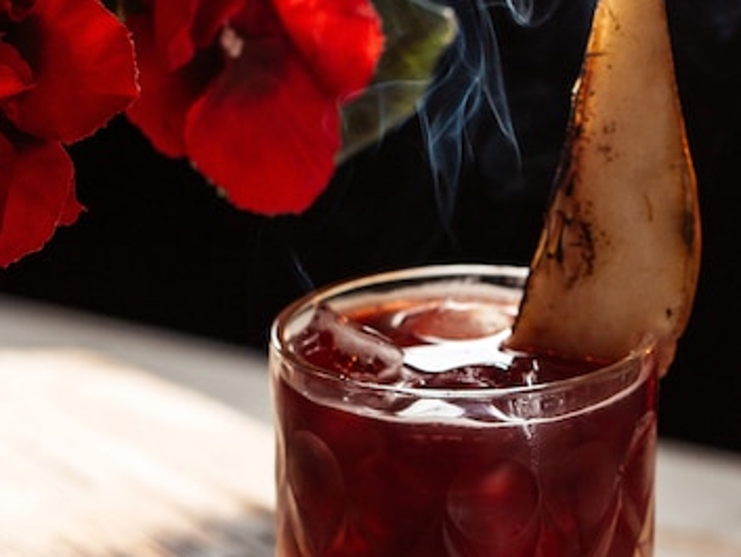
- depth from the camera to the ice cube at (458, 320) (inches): 25.0
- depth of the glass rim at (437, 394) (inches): 22.8
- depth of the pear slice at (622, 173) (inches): 23.5
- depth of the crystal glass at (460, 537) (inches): 23.1
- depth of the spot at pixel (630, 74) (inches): 23.3
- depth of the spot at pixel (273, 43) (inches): 24.4
